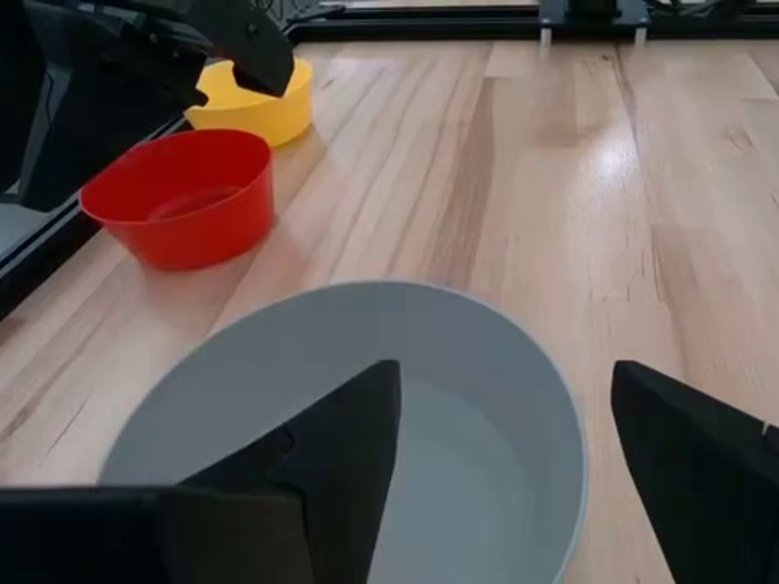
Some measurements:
### Check this for me: is the red bowl seen at (182, 197) narrower than 6 centimeters?
No

### Could you check if the grey bowl seen at (487, 492) is to the left or right of the red bowl seen at (182, 197) in this image?
Right

### If the robot picked up the grey bowl seen at (487, 492) and set it down at the red bowl seen at (182, 197), would the object move farther from the camera or closer to the camera?
Farther

### In the photo, compared with the grey bowl seen at (487, 492), is the red bowl seen at (182, 197) down or up?
Up

